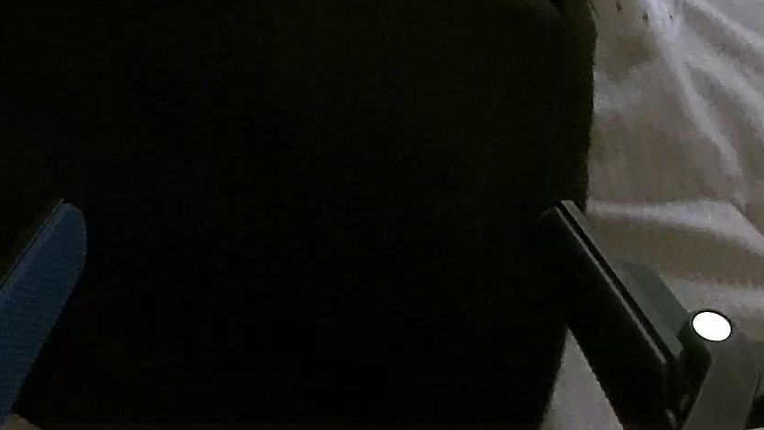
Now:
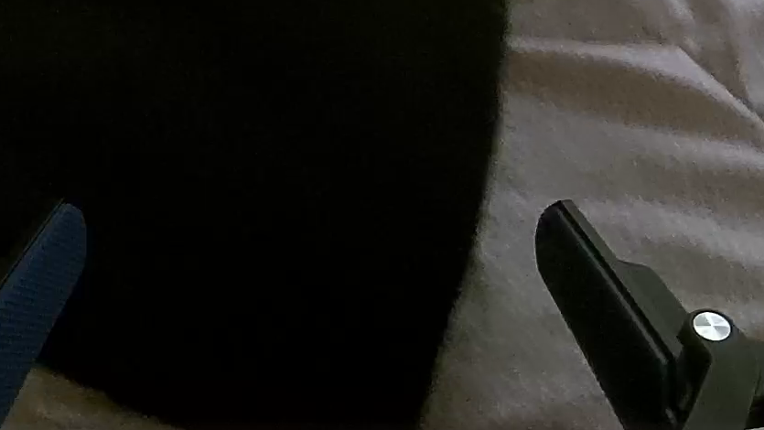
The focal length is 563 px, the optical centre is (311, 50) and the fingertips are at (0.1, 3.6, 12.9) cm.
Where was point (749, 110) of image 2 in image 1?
out of view
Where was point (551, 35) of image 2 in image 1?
[620, 197]
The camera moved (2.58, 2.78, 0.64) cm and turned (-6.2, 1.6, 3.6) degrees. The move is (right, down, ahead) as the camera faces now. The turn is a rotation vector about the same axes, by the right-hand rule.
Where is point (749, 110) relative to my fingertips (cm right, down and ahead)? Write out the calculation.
Match in image 1: out of view, so can't triangulate
Depth ≈ 13.8 cm
Right of the camera ≈ 14.0 cm
Down from the camera ≈ 1.9 cm
Offset = (right, down, depth) − fingertips = (14.0, 1.9, 13.8) − (0.1, 3.6, 12.9) = (13.9, -1.7, 0.9) cm
Between the fingers? no
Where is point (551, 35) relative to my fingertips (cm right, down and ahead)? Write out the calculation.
Match in image 1: (620, 197)
Lens distortion: too large to triangulate
Depth ≈ 15.8 cm
Right of the camera ≈ 7.2 cm
Down from the camera ≈ -0.5 cm
Offset = (right, down, depth) − fingertips = (7.2, -0.5, 15.8) − (0.1, 3.6, 12.9) = (7.1, -4.1, 2.9) cm
Between the fingers? no
